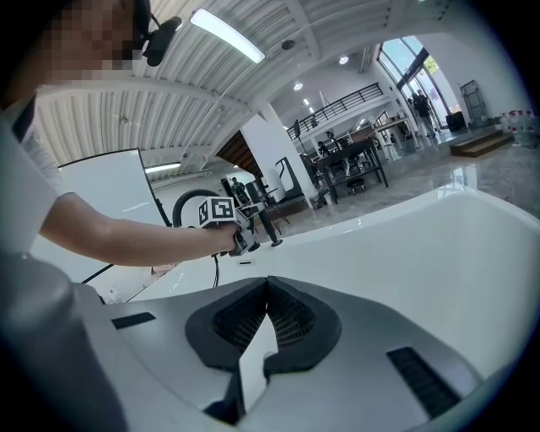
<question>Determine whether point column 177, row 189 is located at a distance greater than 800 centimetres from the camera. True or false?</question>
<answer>False.</answer>
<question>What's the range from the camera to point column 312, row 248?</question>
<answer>About 13.8 inches.</answer>
